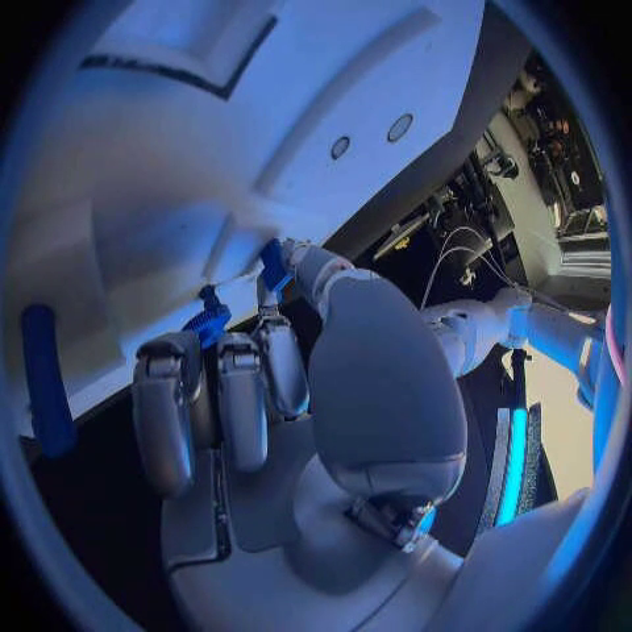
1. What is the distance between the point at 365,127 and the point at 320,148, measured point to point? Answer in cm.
Just about 2.9 centimeters.
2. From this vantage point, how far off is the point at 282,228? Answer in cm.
That's 12.7 centimeters.
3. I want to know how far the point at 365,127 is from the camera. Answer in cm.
Close to 7.4 centimeters.
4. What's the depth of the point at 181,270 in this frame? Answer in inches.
The depth is 3.5 inches.
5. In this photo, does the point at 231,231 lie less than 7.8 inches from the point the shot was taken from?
Yep
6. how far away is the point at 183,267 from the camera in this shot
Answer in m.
About 0.090 meters from the camera.
